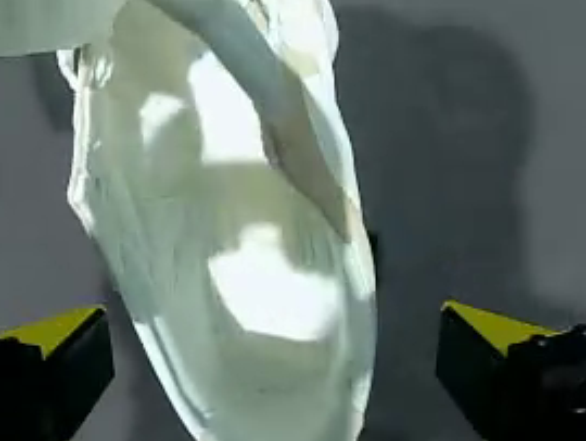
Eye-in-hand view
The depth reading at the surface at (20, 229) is 23 centimeters.
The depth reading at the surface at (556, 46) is 22 centimeters.
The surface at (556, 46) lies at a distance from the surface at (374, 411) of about 23 centimeters.
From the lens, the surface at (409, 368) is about 24 centimeters away.
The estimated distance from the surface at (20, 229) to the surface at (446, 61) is 25 centimeters.
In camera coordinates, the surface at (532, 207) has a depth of 23 centimeters.
